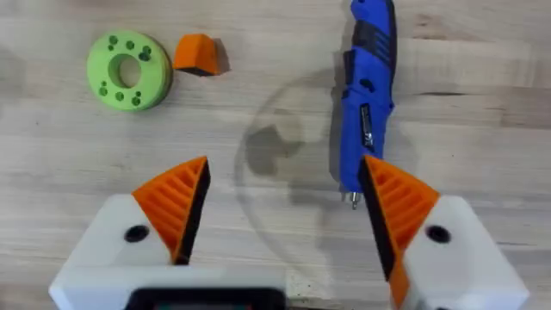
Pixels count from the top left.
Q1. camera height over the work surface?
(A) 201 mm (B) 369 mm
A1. (B) 369 mm

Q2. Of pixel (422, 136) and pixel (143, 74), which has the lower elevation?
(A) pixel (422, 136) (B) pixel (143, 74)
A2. (A) pixel (422, 136)

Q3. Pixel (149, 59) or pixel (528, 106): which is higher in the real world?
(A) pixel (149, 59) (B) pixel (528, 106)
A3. (A) pixel (149, 59)

